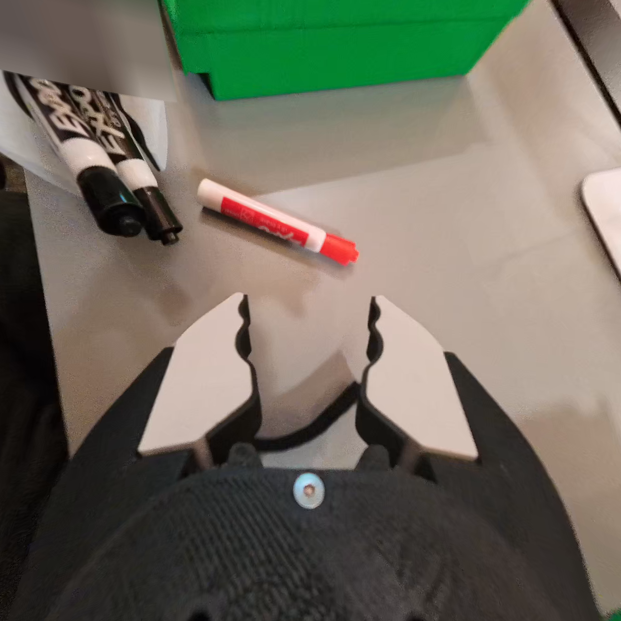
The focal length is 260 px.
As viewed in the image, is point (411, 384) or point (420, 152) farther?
point (420, 152)

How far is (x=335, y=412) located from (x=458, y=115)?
0.309m

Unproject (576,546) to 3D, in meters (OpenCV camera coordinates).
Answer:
(0.048, 0.043, 0.047)

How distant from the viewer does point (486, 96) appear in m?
0.276

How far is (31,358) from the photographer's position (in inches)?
8.54

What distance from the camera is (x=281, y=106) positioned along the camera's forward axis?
0.226 metres

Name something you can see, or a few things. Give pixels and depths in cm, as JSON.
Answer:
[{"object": "red marker", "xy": [275, 222], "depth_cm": 18.5}, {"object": "green box", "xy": [336, 47], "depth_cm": 20.1}]

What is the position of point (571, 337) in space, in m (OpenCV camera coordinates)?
(0.232, 0.024, 0.232)

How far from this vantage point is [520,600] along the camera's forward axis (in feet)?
0.127

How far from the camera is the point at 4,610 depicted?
0.567ft

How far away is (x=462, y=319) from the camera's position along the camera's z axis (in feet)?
0.710

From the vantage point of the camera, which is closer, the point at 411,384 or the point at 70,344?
the point at 411,384

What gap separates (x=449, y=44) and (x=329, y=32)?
123 mm

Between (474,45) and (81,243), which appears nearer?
(81,243)

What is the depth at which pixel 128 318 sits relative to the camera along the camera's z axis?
17.0cm

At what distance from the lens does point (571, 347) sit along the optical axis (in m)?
0.230

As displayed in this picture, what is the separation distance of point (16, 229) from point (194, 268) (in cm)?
18.6

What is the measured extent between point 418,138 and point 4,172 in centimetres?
129.6
